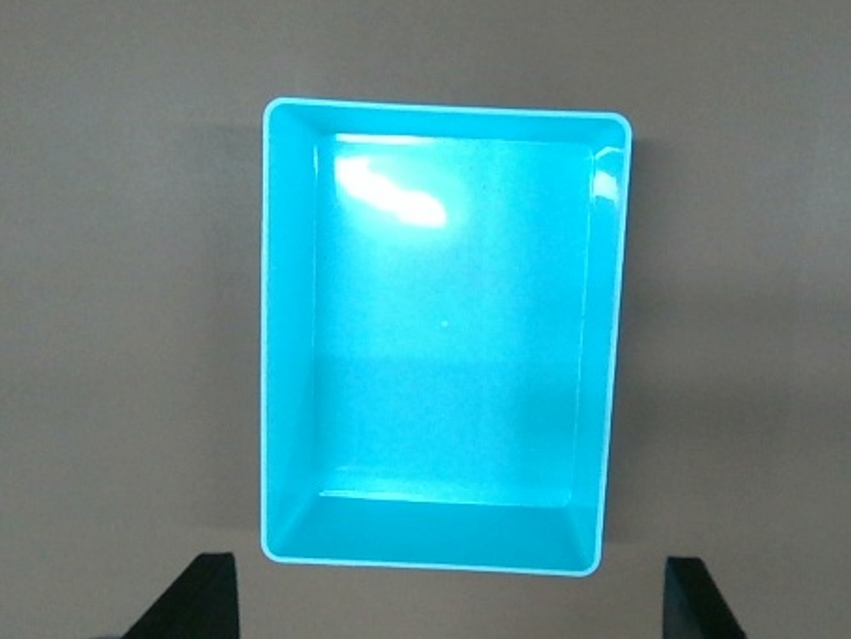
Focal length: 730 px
The forward offset of the blue container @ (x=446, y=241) from the gripper's fingertips along the gripper's axis is 429 millimetres.
The left/right displacement of the blue container relative to the tool tip is 31 millimetres left.
